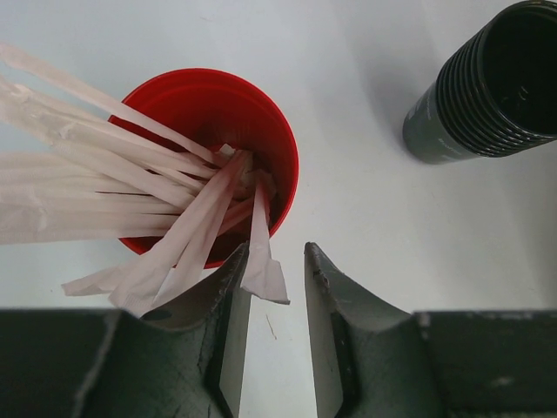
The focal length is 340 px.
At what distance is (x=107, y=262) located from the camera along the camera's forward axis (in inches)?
12.24

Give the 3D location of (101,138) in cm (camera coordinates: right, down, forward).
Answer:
(-7.9, -3.2, 14.7)

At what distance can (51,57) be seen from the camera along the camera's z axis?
12.71 inches

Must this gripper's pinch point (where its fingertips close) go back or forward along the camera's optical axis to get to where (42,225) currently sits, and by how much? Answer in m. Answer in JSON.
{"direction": "back", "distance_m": 0.020}

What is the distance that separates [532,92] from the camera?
257 millimetres

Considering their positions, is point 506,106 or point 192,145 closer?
point 192,145

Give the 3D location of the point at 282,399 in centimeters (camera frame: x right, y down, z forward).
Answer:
(0.1, 17.4, 31.3)

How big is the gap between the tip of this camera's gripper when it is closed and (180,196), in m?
0.086

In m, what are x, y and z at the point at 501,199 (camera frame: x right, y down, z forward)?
(0.227, -0.012, 0.348)

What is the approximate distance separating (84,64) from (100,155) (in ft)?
0.775

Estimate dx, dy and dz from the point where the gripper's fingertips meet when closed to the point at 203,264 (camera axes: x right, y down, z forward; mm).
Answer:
(-38, 9, 22)

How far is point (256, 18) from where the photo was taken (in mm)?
343

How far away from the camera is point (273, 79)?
0.339m

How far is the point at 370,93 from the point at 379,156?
0.065m

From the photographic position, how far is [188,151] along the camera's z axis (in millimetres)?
237

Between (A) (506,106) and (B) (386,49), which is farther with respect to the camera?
(B) (386,49)

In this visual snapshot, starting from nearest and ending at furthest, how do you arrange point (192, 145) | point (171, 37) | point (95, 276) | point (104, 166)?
1. point (95, 276)
2. point (104, 166)
3. point (192, 145)
4. point (171, 37)

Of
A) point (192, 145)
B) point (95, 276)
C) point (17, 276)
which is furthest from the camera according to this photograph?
point (17, 276)

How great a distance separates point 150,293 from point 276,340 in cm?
20.7

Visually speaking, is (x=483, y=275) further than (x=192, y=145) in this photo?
Yes

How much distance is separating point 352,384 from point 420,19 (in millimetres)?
402

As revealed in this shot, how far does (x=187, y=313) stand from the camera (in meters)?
0.076

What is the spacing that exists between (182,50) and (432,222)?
303 millimetres

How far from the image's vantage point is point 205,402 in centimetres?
6.7

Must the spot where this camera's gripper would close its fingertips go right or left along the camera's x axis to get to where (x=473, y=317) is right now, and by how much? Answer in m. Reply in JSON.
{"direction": "right", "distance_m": 0.021}

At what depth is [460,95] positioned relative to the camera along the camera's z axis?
0.225m

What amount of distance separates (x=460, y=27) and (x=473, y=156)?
0.185 m
